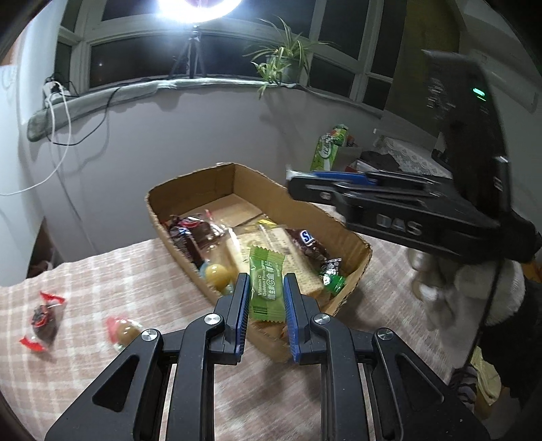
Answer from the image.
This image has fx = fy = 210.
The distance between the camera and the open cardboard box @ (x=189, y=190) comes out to 12 inches.
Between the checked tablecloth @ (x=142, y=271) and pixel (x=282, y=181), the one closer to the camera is the checked tablecloth @ (x=142, y=271).
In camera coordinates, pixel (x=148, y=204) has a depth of 9 inches.
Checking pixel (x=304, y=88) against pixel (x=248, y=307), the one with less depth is pixel (x=248, y=307).
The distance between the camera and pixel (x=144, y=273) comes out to 8 inches.
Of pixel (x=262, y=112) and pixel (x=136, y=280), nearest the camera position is pixel (x=136, y=280).
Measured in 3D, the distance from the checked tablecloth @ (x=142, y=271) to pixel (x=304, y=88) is 29 inches.
